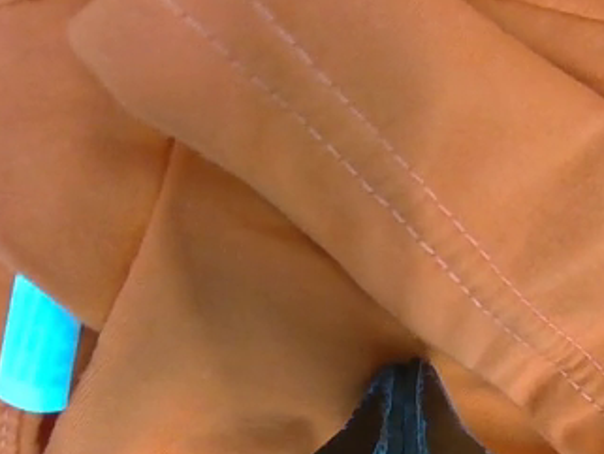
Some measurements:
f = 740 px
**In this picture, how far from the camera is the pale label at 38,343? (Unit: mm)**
125 millimeters

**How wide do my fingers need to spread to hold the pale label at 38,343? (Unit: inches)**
0.5 inches

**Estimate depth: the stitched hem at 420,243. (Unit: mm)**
120 millimeters

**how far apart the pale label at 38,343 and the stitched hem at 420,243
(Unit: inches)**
2.7 inches

